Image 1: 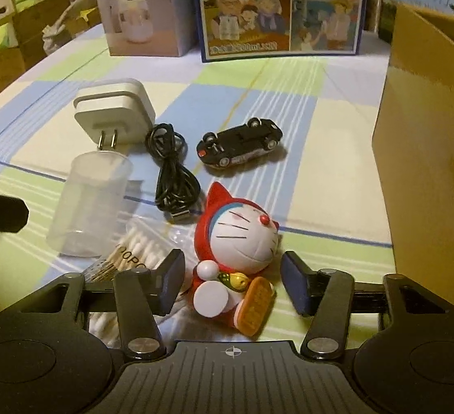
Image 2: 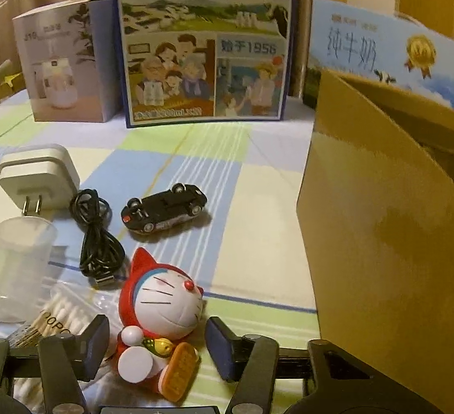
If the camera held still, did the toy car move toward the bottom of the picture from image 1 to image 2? yes
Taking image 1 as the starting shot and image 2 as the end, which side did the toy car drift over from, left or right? right
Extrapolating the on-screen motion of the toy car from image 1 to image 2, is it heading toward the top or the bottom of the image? the bottom
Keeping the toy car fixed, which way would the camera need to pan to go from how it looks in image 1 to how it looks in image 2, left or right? right
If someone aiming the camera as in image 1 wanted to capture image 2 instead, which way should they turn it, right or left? right
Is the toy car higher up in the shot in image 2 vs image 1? no
